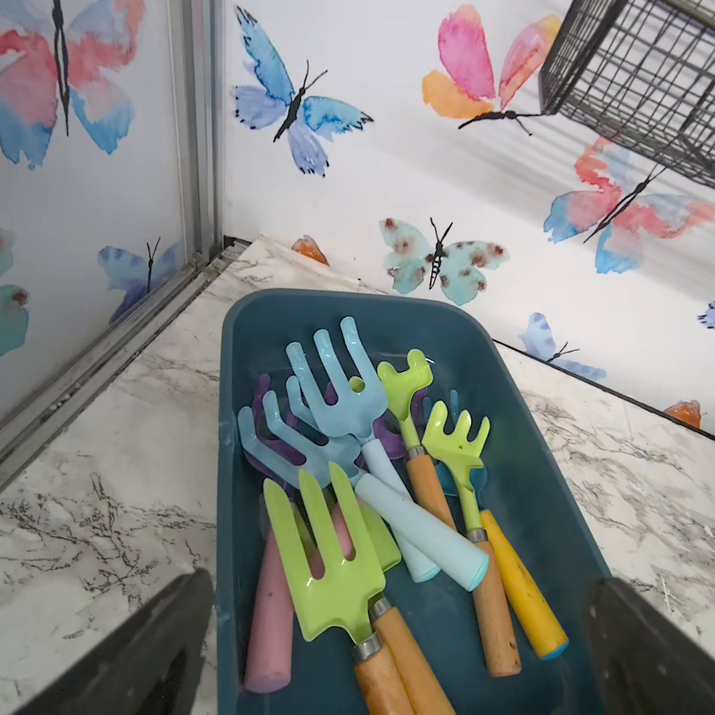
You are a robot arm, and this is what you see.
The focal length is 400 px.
> Ignoring the half of the frame that the yellow handle near [524, 591] is missing from, which half remains to look at, right or left?
right
> With y measured downward from the top of the image, whose center has the higher y number, the wooden handle near [408, 658] or the light blue hand rake near [344, 397]?
the wooden handle
> If the camera image were mistakenly flipped horizontally, would the yellow handle near [524, 591] appear to the left or right of the gripper?
left
> If you rotated this photo by 180 degrees, would the wooden handle near [408, 658] be the lower of the two, compared with the light blue hand rake near [344, 397]?
no
